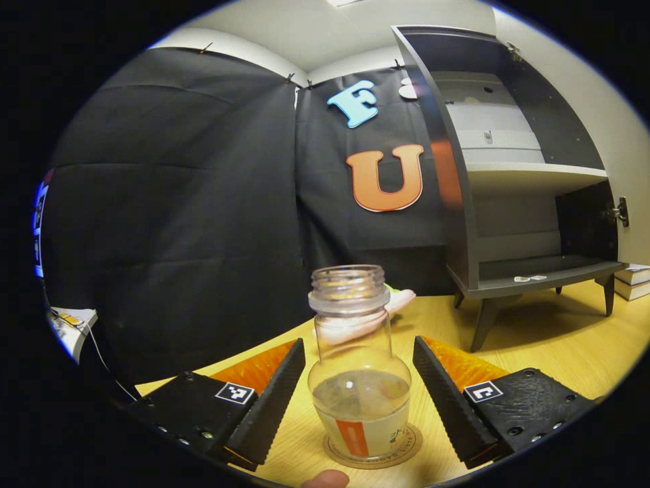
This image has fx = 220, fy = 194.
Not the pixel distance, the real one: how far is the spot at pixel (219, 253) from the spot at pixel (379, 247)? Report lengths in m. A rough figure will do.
approximately 0.56 metres
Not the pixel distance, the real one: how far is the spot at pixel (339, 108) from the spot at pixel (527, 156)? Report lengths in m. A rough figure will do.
approximately 0.83 metres
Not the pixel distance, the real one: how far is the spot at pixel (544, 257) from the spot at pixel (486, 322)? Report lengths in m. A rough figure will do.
approximately 0.30 metres
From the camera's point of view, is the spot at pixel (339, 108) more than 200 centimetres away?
no
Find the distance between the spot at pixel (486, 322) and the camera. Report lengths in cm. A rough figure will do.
approximately 24 centimetres
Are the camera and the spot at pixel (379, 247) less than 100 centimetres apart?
yes
